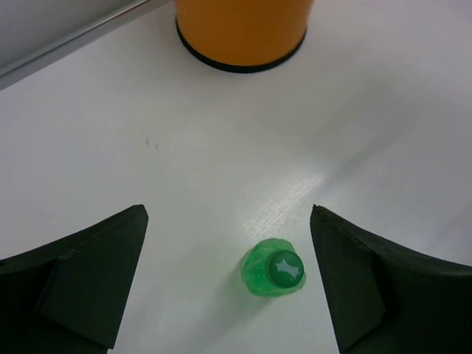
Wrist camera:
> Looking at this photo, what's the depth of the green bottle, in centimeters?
Its depth is about 22.6 cm.
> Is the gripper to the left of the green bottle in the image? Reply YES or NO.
YES.
